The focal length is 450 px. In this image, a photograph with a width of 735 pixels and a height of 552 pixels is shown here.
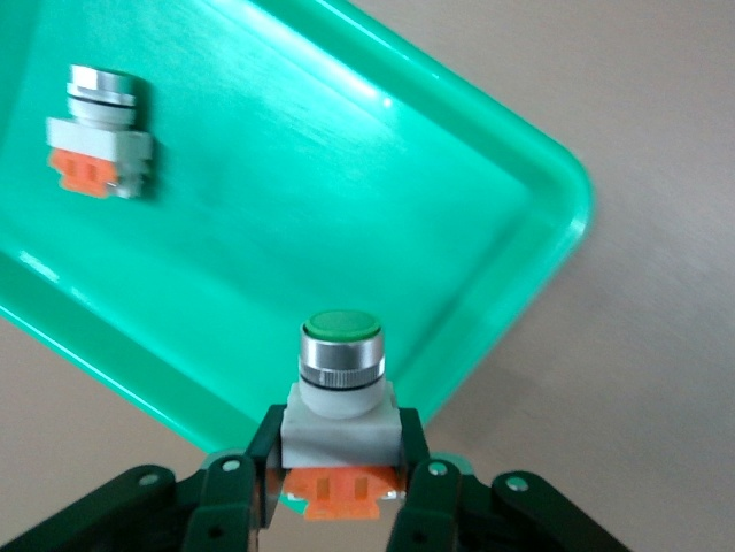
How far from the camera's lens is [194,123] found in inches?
9.37

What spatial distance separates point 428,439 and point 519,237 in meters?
0.135

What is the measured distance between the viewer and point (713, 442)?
240 mm

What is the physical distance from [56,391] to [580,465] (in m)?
0.351

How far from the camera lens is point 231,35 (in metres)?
0.221

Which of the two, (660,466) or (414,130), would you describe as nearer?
(414,130)

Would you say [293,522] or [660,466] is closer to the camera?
[660,466]

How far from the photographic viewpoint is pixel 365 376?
0.136 m

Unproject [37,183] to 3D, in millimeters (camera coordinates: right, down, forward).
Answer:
(-202, -59, 267)

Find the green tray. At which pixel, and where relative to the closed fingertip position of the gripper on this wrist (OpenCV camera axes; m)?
[345, 173], offset (-0.003, -0.118, 0.068)

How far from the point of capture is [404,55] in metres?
0.187

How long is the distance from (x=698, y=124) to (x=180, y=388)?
31.3 cm

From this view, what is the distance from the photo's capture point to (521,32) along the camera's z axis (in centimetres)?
19.8

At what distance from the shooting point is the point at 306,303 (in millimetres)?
258

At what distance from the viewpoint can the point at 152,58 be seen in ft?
0.759

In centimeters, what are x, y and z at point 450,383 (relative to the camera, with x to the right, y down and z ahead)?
(4.1, 5.2, 22.8)

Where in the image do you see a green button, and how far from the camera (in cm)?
(341, 385), 13.5 cm

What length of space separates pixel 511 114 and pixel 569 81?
0.036 m

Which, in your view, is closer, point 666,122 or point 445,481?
point 445,481
